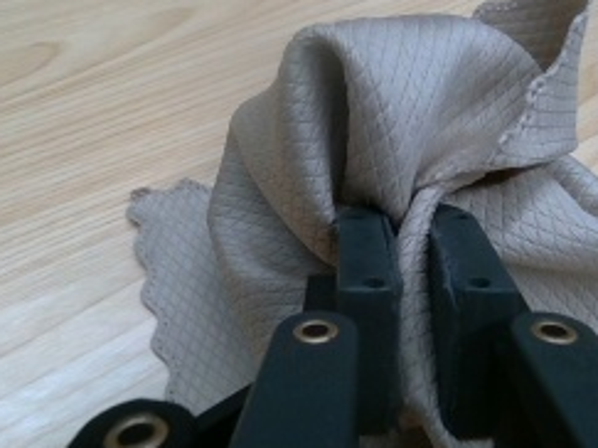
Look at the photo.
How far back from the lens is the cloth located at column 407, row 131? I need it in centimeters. 9.6 cm
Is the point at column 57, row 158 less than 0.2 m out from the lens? Yes
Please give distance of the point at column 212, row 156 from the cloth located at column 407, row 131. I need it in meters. 0.090 m
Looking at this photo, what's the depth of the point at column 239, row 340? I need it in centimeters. 12.6 cm
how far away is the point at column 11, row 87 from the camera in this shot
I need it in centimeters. 18.4 cm
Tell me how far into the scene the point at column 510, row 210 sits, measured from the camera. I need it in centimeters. 11.4 cm
